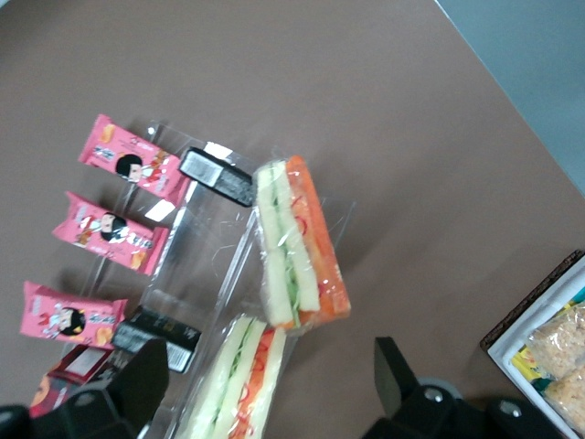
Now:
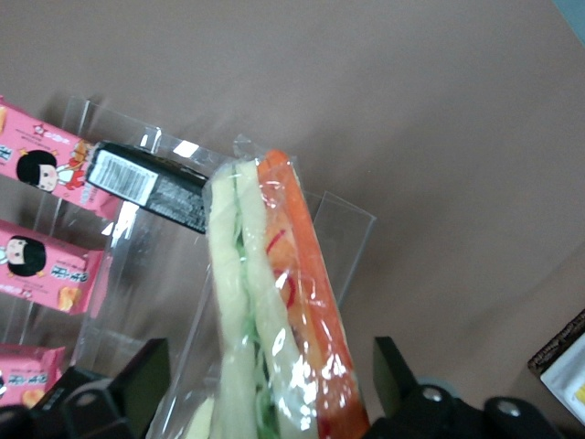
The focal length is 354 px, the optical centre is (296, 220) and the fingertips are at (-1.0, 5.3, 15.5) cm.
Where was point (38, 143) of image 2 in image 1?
[132, 149]
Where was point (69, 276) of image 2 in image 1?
[140, 243]
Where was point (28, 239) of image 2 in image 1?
[115, 215]
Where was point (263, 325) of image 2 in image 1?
[289, 242]
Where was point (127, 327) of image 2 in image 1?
[169, 293]
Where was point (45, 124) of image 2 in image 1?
[138, 137]
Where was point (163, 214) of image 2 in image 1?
[223, 193]
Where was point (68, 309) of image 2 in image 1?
[136, 268]
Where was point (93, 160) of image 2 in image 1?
[184, 157]
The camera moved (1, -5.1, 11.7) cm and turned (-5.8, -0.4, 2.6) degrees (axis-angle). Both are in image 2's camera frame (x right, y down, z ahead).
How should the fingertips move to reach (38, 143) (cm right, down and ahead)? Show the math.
Same point in image 1: (132, 149)
Lens distortion: small
Corrected for the turn = (132, 149) rotated by (5.8, 0.4, -2.6) degrees = (127, 119)
Shift in x = 127 − 38 = 89 px
Pixels from centre = 127 − 296 = -169 px
Depth = (focal length × move right − pixels from centre × move ahead) / shift = (354 × 1 − (-169) × 11.7) / 89 = (354 − (-1977.3)) / 89 = 2331.3 / 89 = 26.2 cm
Right of the camera ≈ -19.4 cm
Down from the camera ≈ -5.8 cm
Offset = (right, down, depth) − fingertips = (-19.4, -5.8, 26.2) − (-1.0, 5.3, 15.5) = (-18.4, -11.1, 10.7) cm
Between the fingers? no
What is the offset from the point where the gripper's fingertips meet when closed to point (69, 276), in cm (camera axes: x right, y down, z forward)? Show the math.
Same point in image 1: (140, 243)
Lens distortion: small
Corrected for the turn = (140, 243) rotated by (5.8, 0.4, -2.6) degrees = (144, 214)
Shift in x = 144 − 69 = 75 px
Pixels from centre = 144 − 296 = -152 px
Depth = (focal length × move right − pixels from centre × move ahead) / shift = (354 × 1 − (-152) × 11.7) / 75 = (354 − (-1778.4)) / 75 = 2132.4 / 75 = 28.4 cm
Right of the camera ≈ -18.5 cm
Down from the camera ≈ 4.6 cm
Offset = (right, down, depth) − fingertips = (-18.5, 4.6, 28.4) − (-1.0, 5.3, 15.5) = (-17.5, -0.7, 12.9) cm
Between the fingers? no
